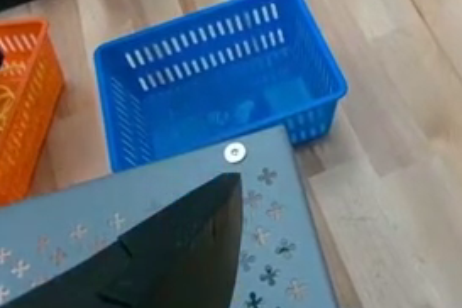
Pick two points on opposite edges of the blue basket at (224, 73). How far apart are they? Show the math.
True span: about 15.1 cm
Opposite edges: (105, 125), (328, 50)
Apparent span = sqrt((328 - 105)^2 + (125 - 50)^2) = 235 px
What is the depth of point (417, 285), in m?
0.326
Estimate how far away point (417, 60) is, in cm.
42.3
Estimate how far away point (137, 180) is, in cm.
23.0
